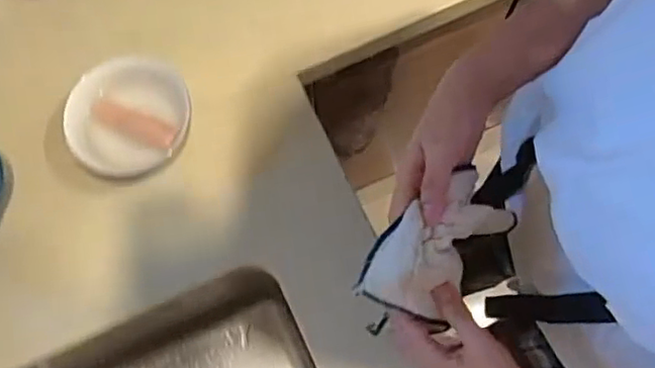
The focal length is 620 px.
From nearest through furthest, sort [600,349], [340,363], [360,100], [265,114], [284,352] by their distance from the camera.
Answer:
[600,349] < [340,363] < [265,114] < [284,352] < [360,100]

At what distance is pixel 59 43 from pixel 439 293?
54.6 cm

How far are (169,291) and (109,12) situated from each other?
0.35 m

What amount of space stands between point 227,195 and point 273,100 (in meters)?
0.12

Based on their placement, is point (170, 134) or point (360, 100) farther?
point (360, 100)

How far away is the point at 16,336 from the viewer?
0.61 m

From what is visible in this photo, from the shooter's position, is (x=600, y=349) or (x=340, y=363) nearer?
(x=600, y=349)

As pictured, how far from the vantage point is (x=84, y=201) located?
2.149ft

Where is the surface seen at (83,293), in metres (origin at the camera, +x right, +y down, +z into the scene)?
(-0.245, 0.110, 0.625)

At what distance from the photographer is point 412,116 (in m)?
1.51

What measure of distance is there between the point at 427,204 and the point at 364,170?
1054 mm

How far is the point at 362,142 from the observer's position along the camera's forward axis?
59.11 inches

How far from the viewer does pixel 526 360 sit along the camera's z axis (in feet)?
2.32

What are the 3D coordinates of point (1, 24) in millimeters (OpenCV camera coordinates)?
(-371, -181, 708)

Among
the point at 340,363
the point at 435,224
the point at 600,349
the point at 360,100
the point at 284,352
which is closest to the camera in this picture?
the point at 435,224

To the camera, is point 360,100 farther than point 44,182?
Yes

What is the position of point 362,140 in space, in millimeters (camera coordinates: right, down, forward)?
(84, -106, 1502)

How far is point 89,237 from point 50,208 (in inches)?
2.20

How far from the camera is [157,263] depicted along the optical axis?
62.9cm

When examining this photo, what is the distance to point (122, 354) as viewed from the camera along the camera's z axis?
0.79 meters

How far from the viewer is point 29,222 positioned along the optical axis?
25.60 inches

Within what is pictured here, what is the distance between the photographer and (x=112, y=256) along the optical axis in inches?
25.05
